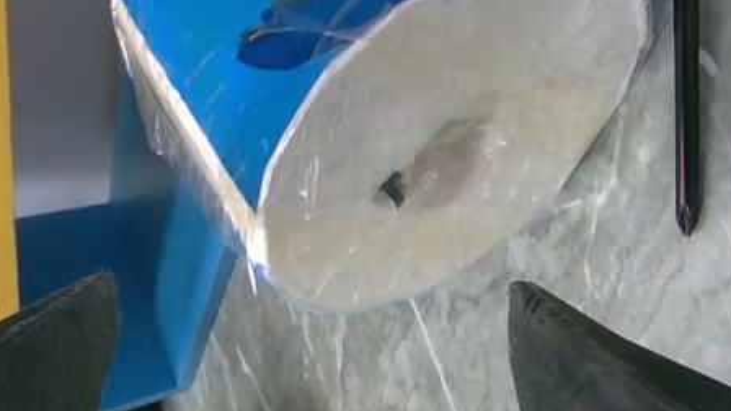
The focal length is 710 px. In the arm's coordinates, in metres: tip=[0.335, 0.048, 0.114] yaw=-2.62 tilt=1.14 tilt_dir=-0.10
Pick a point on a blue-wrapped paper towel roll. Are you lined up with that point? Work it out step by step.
Blue-wrapped paper towel roll: pixel (382, 35)
Spot straight below the gripper: (634, 215)
Gap right in the image ≈ 0.008 m, after correcting for the viewing angle (in raw pixels, the point is left of the landing spot)
Gap up in the image ≈ 0.053 m
Image right, in the arm's axes = (cos(yaw), sin(yaw)) = (cos(-2.62), sin(-2.62)) = (-0.867, -0.498)
Image up, in the arm's axes = (-sin(yaw), cos(yaw)) = (0.498, -0.867)
Move = gap right × image right + gap up × image up = 0.008 × (-0.867, -0.498) + 0.053 × (0.498, -0.867) = (0.019, -0.050) m
Target = tip + move = (0.335, 0.048) + (0.019, -0.050) = (0.354, -0.002) m
Distance to move = √(0.019² + (-0.050)²) = 0.053 m
Lined up (within 0.02 m)? 0.053 ≥ 0.02, so no
